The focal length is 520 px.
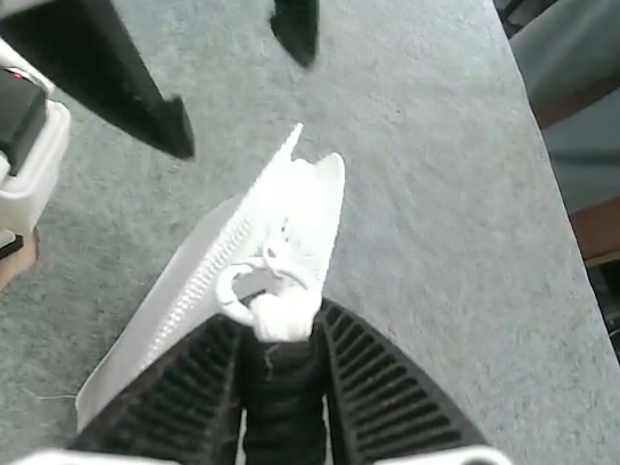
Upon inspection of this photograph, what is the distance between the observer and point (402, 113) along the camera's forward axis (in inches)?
19.01

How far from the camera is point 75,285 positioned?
315mm

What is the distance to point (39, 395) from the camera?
291 millimetres

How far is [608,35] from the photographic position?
39.51 inches

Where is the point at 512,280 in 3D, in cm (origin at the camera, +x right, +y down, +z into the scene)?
(19.1, 4.5, 48.4)

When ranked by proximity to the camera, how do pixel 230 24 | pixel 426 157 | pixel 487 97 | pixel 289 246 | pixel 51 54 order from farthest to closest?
pixel 487 97 > pixel 426 157 > pixel 230 24 > pixel 289 246 > pixel 51 54

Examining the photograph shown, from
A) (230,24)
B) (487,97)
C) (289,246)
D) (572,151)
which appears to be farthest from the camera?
(572,151)

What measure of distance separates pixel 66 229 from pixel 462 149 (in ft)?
1.181

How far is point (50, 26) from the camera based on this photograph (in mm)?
104

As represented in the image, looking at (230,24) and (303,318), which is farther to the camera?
(230,24)

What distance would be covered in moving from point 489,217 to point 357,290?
17.5cm

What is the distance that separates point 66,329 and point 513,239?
0.396 metres

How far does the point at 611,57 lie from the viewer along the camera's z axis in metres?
1.025

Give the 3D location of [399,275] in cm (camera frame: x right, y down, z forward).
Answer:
(7.4, 3.6, 42.5)

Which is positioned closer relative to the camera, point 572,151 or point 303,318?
point 303,318

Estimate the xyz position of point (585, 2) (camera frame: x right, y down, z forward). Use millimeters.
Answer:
(556, -465, 1032)

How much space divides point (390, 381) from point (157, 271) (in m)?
0.266

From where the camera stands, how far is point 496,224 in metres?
0.496

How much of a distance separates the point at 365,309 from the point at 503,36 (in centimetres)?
38.8

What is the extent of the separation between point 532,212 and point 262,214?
454mm

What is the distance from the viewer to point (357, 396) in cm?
9.6

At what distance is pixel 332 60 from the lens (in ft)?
1.515
